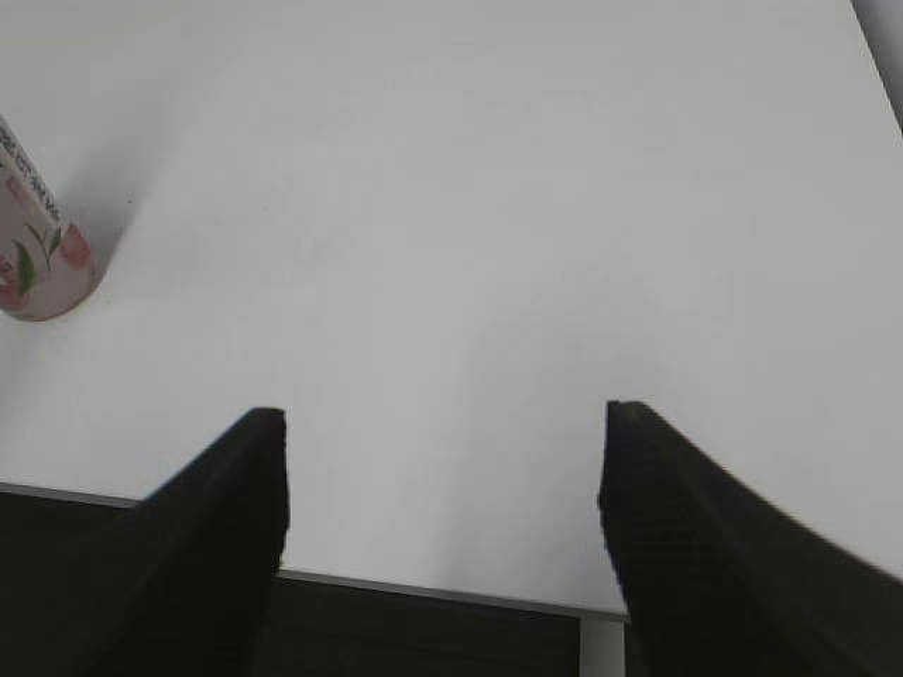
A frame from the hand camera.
how much do we shift the wrist sideways to center the fingers on the bottle at 48,271
(a) 224 millimetres right
(b) 224 millimetres left
Answer: (b)
Tell me how much farther the gripper must advance to line up with the bottle at 48,271.
(a) 281 millimetres
(b) 511 millimetres
Answer: (a)
